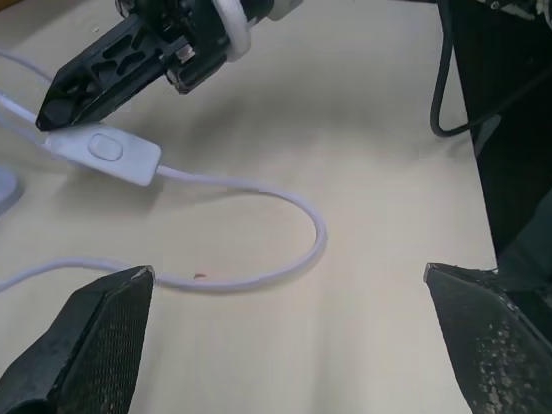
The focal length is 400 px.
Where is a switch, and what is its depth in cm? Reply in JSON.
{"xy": [104, 147], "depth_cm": 22.4}
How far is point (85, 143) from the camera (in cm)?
22.2
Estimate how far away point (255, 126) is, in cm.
30.4
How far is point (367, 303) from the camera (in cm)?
20.2
